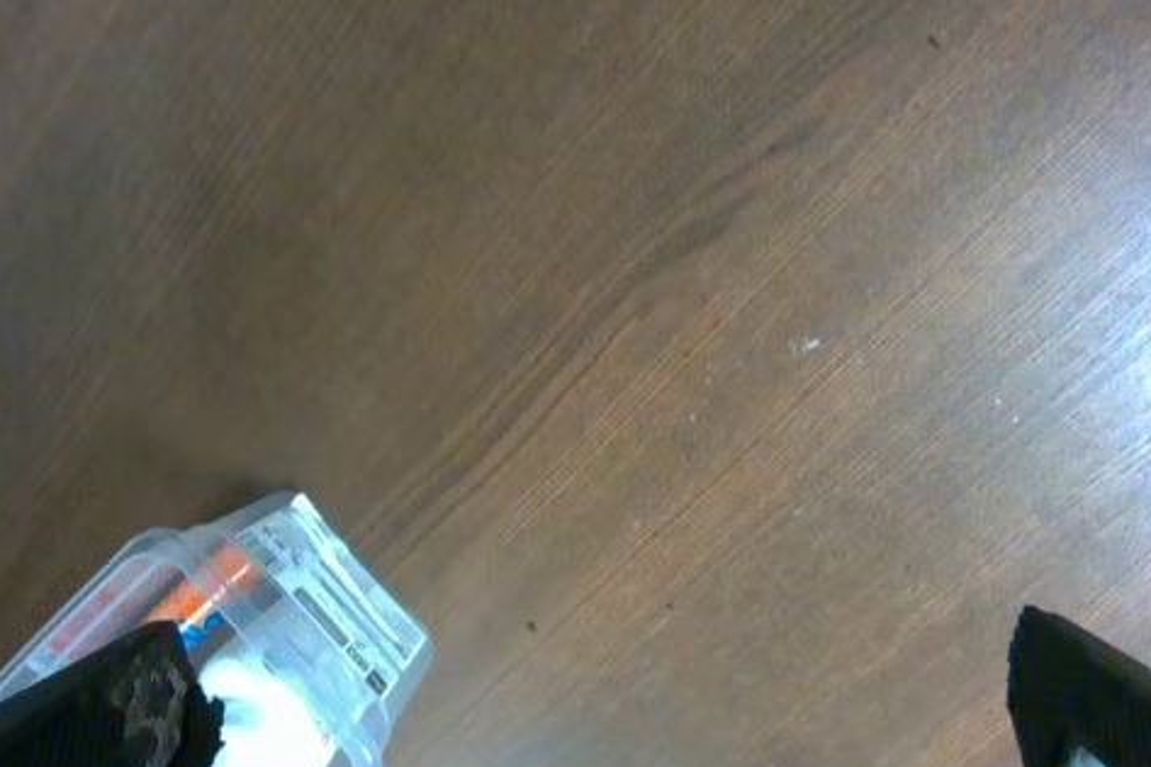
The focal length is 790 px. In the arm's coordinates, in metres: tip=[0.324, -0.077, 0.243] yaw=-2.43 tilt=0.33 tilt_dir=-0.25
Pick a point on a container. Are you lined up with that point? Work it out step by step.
Container: pixel (310, 648)
Spot straight below the gripper: (685, 365)
Offset right in the picture ~ -0.144 m
Offset up in the picture ~ -0.111 m
Picture right, in the arm's axes = (cos(yaw), sin(yaw)) = (cos(-2.43), sin(-2.43)) = (-0.757, -0.653)
Picture up, in the arm's axes = (-sin(yaw), cos(yaw)) = (0.653, -0.757)
Move = offset right * picture right + offset up * picture up = -0.144 * (-0.757, -0.653) + (-0.111) * (0.653, -0.757) = (0.037, 0.178) m
Goal = tip + move = (0.324, -0.077) + (0.037, 0.178) = (0.361, 0.101) m
Distance to move = sqrt(0.037**2 + 0.178**2) = 0.182 m
Lined up (within 0.02 m)? 0.182 >= 0.02, so no
